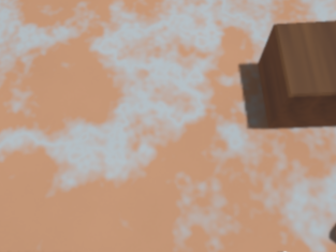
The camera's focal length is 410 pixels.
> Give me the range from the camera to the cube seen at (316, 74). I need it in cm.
I'd say 16.2 cm.
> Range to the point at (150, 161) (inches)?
I'd say 7.2 in.
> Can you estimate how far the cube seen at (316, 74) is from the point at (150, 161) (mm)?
They're about 76 mm apart.
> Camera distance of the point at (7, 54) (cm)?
Looks like 20.3 cm.
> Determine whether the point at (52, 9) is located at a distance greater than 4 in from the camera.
Yep
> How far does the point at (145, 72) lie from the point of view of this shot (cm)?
About 20.0 cm from the camera.
